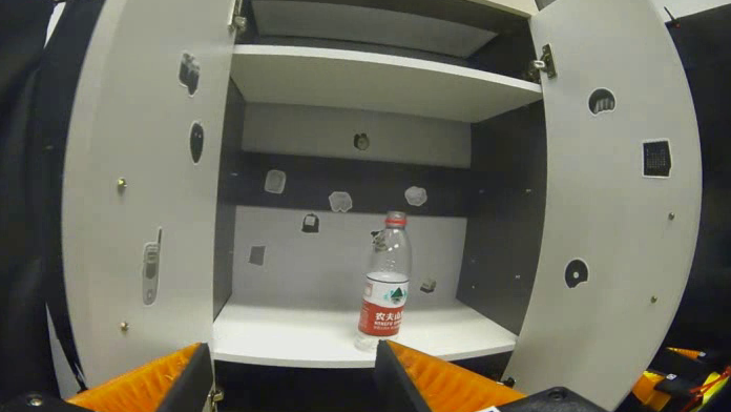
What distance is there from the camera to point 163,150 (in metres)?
0.20

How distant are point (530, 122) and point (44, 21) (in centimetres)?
137.6

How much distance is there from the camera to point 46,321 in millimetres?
553

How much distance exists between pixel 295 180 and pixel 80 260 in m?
0.54

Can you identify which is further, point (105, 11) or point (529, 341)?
point (529, 341)

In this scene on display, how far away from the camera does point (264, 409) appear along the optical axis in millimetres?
465

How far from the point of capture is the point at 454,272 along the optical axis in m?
0.74

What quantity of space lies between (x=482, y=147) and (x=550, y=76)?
266 mm

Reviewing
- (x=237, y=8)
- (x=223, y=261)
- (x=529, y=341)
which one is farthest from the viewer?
(x=223, y=261)

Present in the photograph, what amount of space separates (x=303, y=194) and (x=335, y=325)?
11.38 inches

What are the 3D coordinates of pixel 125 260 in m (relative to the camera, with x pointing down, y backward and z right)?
(0.038, -0.154, -0.134)

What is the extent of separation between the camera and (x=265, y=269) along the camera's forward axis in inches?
25.13

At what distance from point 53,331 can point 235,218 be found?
2.340 feet

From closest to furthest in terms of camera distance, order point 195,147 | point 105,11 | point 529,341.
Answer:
1. point 105,11
2. point 195,147
3. point 529,341

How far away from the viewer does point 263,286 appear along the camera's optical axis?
0.64 m

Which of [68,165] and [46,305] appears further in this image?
[46,305]

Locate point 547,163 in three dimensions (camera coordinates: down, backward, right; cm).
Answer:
(-6.7, -46.0, 28.5)

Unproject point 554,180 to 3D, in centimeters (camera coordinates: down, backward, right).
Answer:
(-3.7, -44.5, 28.5)

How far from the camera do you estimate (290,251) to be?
0.65m

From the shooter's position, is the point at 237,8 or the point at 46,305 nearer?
the point at 237,8

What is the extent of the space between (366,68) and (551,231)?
37.8 centimetres

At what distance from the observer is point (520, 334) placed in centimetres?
45.9

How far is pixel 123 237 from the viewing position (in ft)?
0.49
